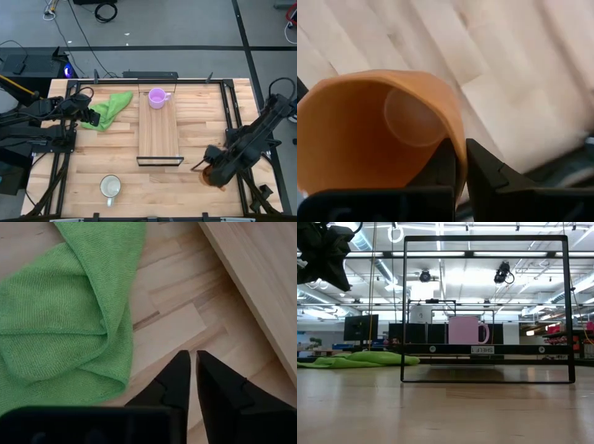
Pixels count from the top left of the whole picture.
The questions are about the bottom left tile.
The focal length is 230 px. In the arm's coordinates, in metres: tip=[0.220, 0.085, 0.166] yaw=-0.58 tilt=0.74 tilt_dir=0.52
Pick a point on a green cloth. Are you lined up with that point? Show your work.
Green cloth: at (48, 327)
Going straight down, the gripper lands at: (125, 380)
Offset right in the picture ~ -0.081 m
Offset up in the picture ~ 0.049 m
Picture right, in the arm's axes = (cos(yaw), sin(yaw)) = (cos(-0.58), sin(-0.58)) = (0.836, -0.548)
Picture up, in the arm's axes = (-sin(yaw), cos(yaw)) = (0.548, 0.836)
Move = offset right * picture right + offset up * picture up = -0.081 * (0.836, -0.548) + 0.049 * (0.548, 0.836) = (-0.041, 0.085) m
New position = tip + move = (0.220, 0.085) + (-0.041, 0.085) = (0.179, 0.170) m
Distance to move = sqrt((-0.041)**2 + 0.085**2) = 0.094 m
Lined up (within 0.02 m)? 0.094 >= 0.02, so no
